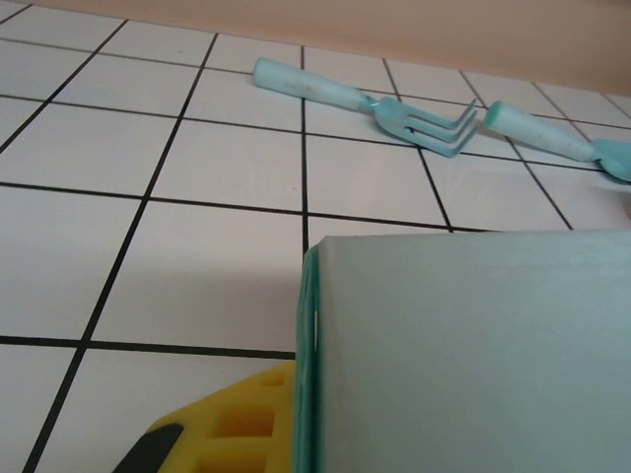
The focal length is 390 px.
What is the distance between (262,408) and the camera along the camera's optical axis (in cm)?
7.1

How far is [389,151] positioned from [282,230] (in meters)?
0.14

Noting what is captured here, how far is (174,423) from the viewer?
64 mm

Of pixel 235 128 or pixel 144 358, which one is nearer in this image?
pixel 144 358

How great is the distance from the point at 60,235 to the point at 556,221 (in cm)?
33.0

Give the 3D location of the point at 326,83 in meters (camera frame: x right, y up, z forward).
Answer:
(0.012, 0.140, 0.351)

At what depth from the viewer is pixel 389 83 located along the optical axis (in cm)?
42.4

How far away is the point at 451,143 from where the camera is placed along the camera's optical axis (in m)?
0.35

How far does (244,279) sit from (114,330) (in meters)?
0.07

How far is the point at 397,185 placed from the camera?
0.29 m

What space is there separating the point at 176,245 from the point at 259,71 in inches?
8.18

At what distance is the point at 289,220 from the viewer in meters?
0.25

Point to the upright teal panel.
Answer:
(463, 355)

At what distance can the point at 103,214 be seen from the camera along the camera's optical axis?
0.740 feet

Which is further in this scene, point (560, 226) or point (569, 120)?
point (569, 120)

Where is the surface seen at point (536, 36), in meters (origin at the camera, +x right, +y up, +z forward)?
(0.285, 0.258, 0.493)

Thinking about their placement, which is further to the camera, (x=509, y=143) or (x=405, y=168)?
(x=509, y=143)

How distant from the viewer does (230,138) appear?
30.0cm
